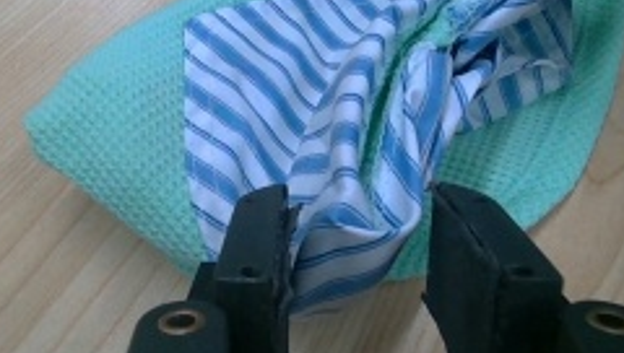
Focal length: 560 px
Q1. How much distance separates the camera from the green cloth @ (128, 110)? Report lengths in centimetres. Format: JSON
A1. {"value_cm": 14.3}

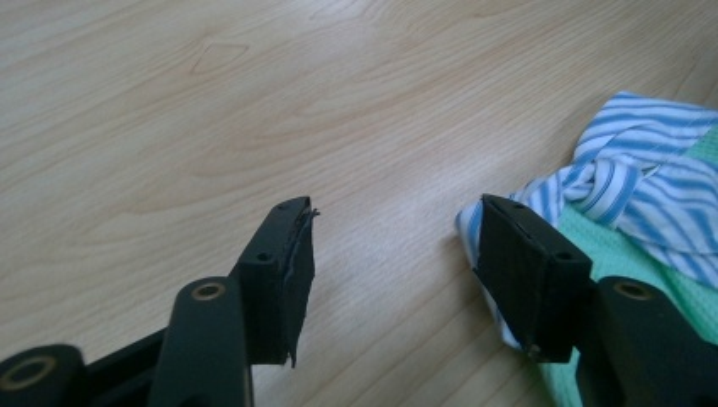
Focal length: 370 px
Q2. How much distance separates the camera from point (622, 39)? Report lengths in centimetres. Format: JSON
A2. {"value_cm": 20.1}

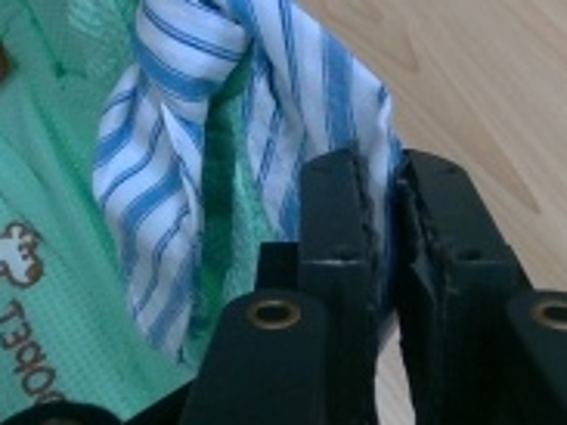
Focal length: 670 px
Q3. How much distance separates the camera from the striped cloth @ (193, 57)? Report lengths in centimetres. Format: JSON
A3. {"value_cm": 9.5}

